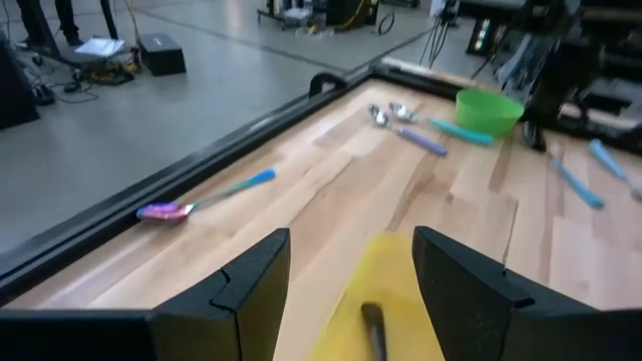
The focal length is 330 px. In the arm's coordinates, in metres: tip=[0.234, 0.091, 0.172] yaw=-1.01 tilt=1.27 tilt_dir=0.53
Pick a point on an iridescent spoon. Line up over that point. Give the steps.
Iridescent spoon: pixel (171, 214)
Spot straight below the gripper: below the image
Gap right in the image ≈ -0.168 m
Gap up in the image ≈ 0.189 m
Image right, in the arm's axes = (cos(yaw), sin(yaw)) = (cos(-1.01), sin(-1.01)) = (0.532, -0.847)
Image up, in the arm's axes = (-sin(yaw), cos(yaw)) = (0.847, 0.532)
Move = gap right × image right + gap up × image up = -0.168 × (0.532, -0.847) + 0.189 × (0.847, 0.532) = (0.071, 0.243) m
New position = tip + move = (0.234, 0.091) + (0.071, 0.243) = (0.305, 0.334) m
Length of the move = √(0.071² + 0.243²) = 0.253 m
Lined up before the move (within 0.02 m)? 0.253 ≥ 0.02, so no
